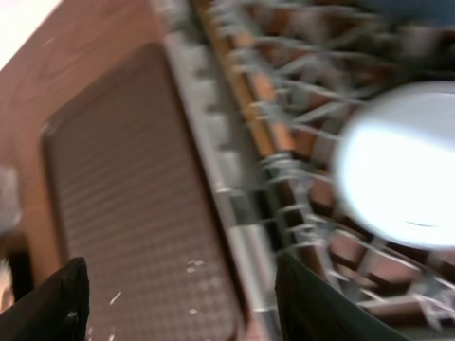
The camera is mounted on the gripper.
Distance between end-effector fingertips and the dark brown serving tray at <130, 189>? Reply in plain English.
The gap from the gripper tips to the dark brown serving tray at <130, 189> is around 35.6 centimeters.
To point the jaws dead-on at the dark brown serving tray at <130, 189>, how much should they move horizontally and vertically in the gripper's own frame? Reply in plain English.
The sideways and vertical offset from the gripper's axis to the dark brown serving tray at <130, 189> is 7.8 centimeters to the left and 14.0 centimeters down.
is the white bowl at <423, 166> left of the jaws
nope
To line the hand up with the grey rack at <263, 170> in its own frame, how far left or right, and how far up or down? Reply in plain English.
To line the gripper up with the grey rack at <263, 170> in its own frame, it should move 8.1 centimeters to the right and 6.3 centimeters down.
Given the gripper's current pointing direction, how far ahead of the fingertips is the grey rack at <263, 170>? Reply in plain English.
Along the gripper's pointing direction, the grey rack at <263, 170> lies ahead of the fingertips by 21.8 centimeters.
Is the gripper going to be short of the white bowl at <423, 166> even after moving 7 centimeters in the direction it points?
yep
